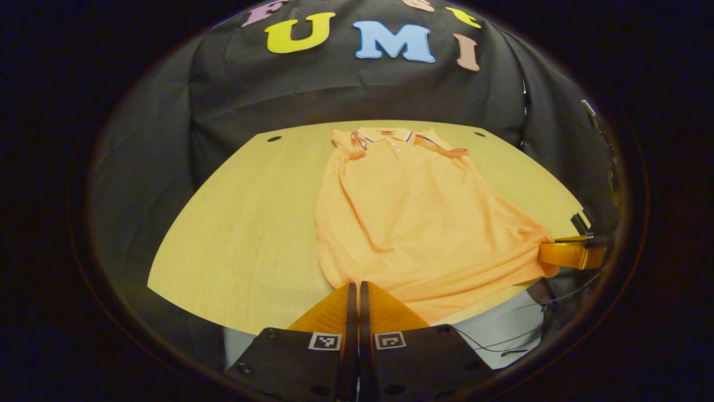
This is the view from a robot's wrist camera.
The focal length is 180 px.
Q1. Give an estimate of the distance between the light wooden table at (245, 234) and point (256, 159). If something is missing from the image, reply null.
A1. 13.0 inches

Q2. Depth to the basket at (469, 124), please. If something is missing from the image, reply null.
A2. null

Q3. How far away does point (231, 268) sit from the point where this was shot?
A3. 7.2 inches

